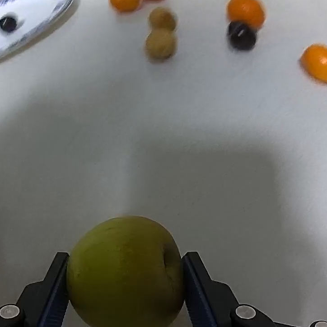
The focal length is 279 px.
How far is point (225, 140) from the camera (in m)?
0.182
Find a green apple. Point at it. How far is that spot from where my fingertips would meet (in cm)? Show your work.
Where the fingertips would meet: at (129, 260), depth ≈ 12.9 cm
Green apple: at (126, 276), depth ≈ 8.9 cm
Forward = object depth - fingertip depth = 8.9 - 12.9 = -4.0 cm
Right of the fingertips ≈ -0.1 cm
Down from the fingertips ≈ -0.6 cm
Total distance = sqrt(forward^2 + right^2 + down^2) = sqrt((-4.0)^2 + (-0.1)^2 + (-0.6)^2) = 4.0 cm
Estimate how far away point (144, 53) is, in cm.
23.8
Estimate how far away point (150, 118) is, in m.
0.201
